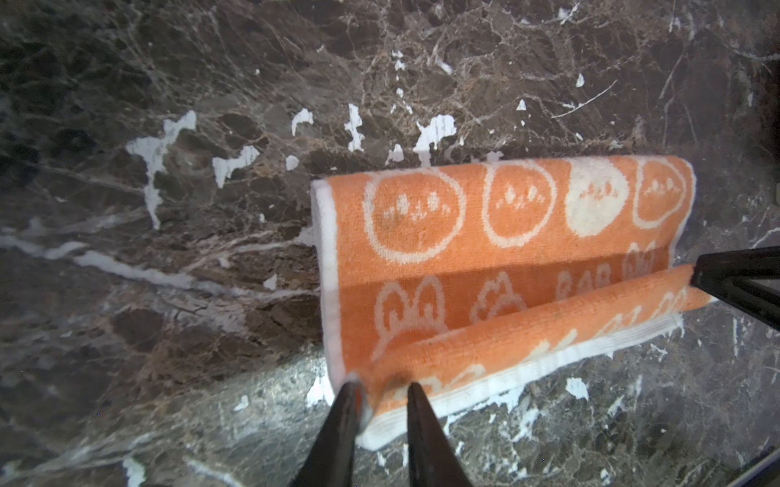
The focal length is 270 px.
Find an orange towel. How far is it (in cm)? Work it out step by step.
Location: (494, 272)
Edge pixels: (497, 162), (524, 383)
Size in pixels = √((524 - 497)² + (383 - 162)²) = 223 px
Actual size ≈ 11.4 cm
Depth = focal length × actual size / size in pixels = 270 × 11.4 / 223 = 13.8 cm
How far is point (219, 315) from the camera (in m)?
0.118
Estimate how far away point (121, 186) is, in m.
0.104
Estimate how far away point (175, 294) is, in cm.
11.2
